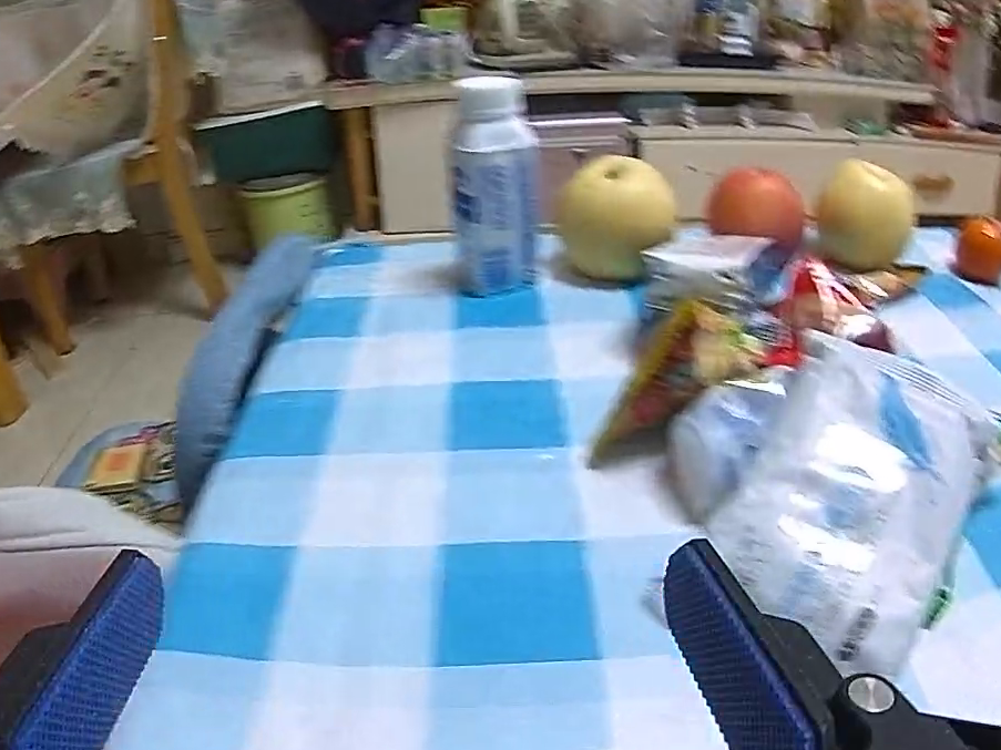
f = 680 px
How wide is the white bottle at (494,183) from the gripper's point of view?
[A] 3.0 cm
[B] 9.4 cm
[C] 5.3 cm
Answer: C
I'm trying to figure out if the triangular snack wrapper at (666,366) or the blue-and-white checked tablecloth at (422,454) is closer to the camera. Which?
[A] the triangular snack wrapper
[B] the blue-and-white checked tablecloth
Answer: A
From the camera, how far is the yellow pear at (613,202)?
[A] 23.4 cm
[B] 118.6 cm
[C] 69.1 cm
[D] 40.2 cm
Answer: D
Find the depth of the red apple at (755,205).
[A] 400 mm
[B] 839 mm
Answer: A
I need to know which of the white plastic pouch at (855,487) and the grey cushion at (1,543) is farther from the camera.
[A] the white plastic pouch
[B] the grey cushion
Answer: B
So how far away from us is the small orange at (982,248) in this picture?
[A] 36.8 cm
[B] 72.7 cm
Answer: A
